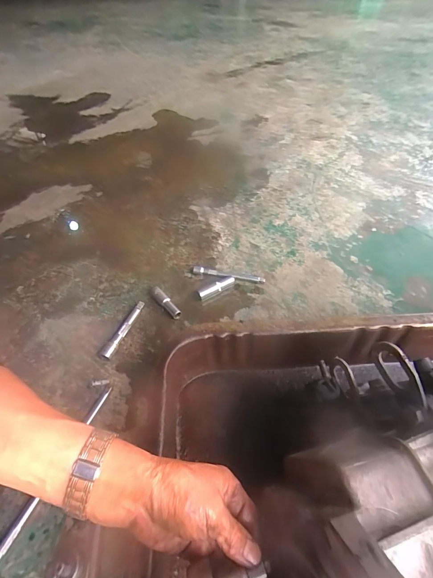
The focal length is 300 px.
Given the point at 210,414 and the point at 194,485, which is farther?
the point at 210,414

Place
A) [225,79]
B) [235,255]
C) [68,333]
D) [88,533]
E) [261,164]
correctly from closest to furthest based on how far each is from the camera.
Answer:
[88,533]
[68,333]
[235,255]
[261,164]
[225,79]

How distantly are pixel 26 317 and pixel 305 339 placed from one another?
1.713ft

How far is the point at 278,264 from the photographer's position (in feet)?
2.089

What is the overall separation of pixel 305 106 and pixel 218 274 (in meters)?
0.957

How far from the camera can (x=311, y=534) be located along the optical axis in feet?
0.664

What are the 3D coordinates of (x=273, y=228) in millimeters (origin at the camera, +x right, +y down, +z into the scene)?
(139, -149, 723)

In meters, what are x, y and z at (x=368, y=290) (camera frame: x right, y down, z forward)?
(0.299, 0.002, 0.582)

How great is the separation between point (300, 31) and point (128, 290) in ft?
7.525

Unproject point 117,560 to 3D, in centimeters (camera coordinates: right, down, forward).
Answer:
(-11.5, 31.6, 34.4)

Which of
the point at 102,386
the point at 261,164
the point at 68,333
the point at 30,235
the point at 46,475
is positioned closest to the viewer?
the point at 46,475

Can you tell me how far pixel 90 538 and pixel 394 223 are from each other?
2.689 ft

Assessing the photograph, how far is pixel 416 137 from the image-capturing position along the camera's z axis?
3.183ft

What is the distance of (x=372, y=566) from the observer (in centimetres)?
15.8

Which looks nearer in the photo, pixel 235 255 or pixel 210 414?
pixel 210 414

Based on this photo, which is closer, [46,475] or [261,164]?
[46,475]

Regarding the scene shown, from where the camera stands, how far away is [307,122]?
1.082 m

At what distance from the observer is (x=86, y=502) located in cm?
22.7

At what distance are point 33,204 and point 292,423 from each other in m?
0.869

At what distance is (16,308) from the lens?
591mm

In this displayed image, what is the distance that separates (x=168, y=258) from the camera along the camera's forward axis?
670mm

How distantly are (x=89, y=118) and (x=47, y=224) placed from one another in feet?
2.438

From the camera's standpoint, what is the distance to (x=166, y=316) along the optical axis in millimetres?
565
